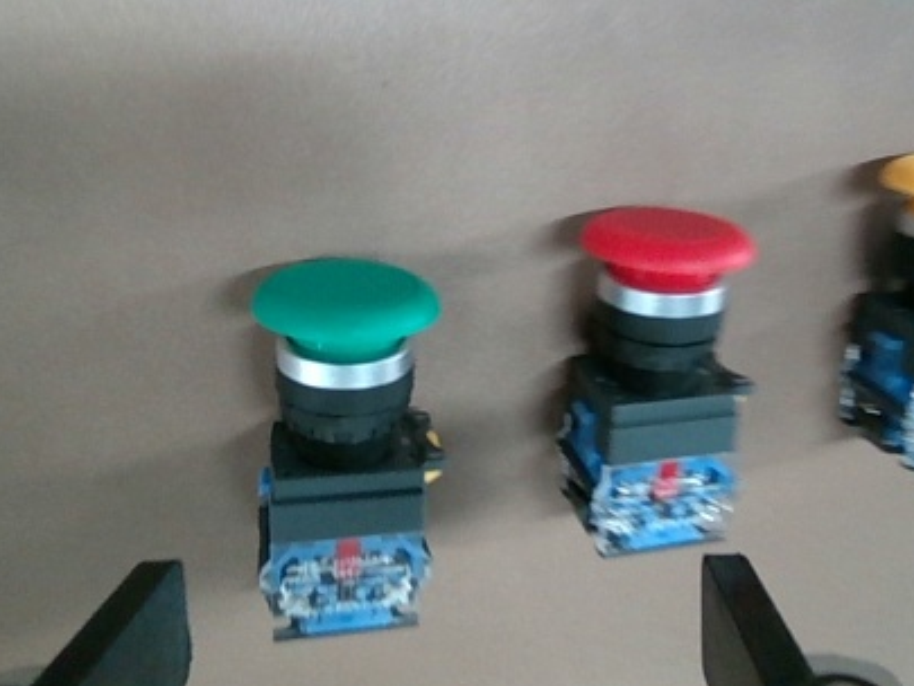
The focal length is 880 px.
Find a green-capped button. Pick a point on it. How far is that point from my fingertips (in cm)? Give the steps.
Where the fingertips would meet: at (444, 571), depth ~ 16.4 cm
Green-capped button: at (344, 308), depth ~ 17.5 cm
Forward = object depth - fingertip depth = 17.5 - 16.4 = 1.1 cm
Right of the fingertips ~ -2.1 cm
Down from the fingertips ~ -4.9 cm
Total distance = sqrt(forward**2 + right**2 + down**2) = sqrt(1.1**2 + (-2.1)**2 + (-4.9)**2) = 5.4 cm
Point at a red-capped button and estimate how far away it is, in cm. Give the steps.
Pixel: (655, 249)
Edge pixels: (587, 250), (754, 250)
Size in pixels = 754 - 587 = 167 px
Real size ~ 3.6 cm
Distance from the camera = focal length * real size / size in pixels = 880 * 3.6 / 167 = 19.0 cm
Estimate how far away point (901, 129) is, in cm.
22.8
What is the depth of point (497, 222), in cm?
20.5
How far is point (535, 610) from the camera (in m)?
0.234
